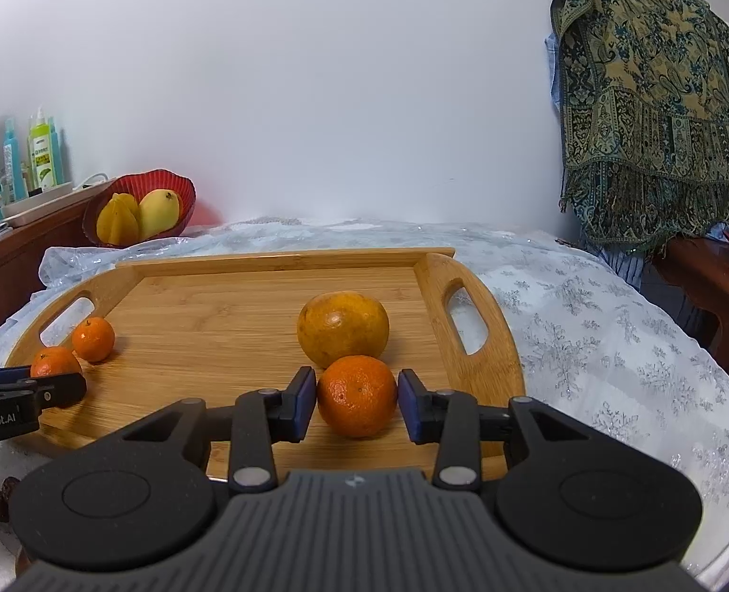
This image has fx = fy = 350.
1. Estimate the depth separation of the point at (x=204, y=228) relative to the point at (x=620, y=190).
12.8 centimeters
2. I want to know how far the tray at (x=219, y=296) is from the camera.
30.2 centimeters
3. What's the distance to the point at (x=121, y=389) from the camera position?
19.1 centimeters
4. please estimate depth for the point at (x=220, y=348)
23.4 centimeters
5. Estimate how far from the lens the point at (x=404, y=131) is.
59.4 centimeters
